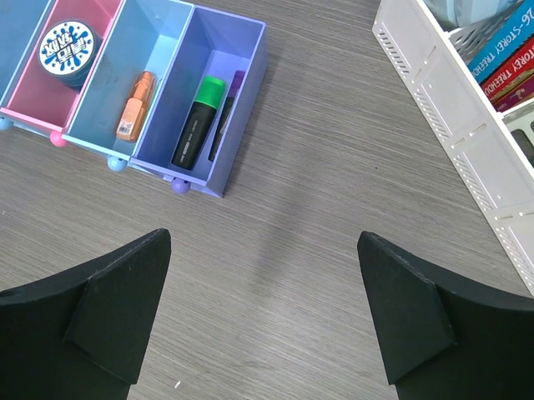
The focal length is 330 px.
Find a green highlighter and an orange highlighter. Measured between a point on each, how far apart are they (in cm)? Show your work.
Green highlighter: at (209, 99), depth ≈ 35.4 cm
Orange highlighter: at (134, 114), depth ≈ 36.1 cm
Gap in the image plane ≈ 8.5 cm
Depth gap = 36.1 − 35.4 = 0.7 cm
Total distance = √(gap in the image plane² + depth gap²) = √(8.5² + 0.7²) = 8.5 cm
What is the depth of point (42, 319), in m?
0.066
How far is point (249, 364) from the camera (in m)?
0.328
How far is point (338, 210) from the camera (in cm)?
34.3
